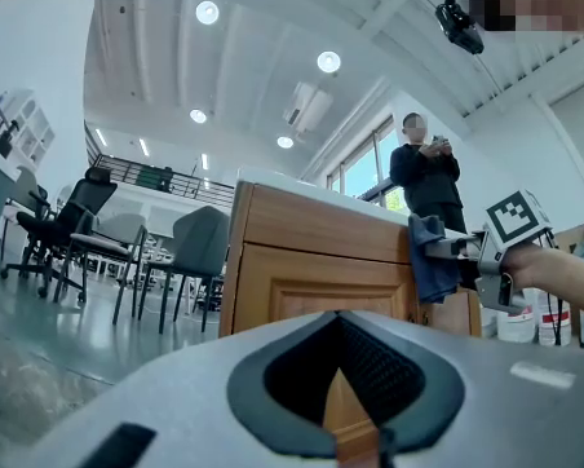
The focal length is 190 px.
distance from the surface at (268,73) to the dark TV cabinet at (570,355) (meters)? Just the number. can't see any dark TV cabinet
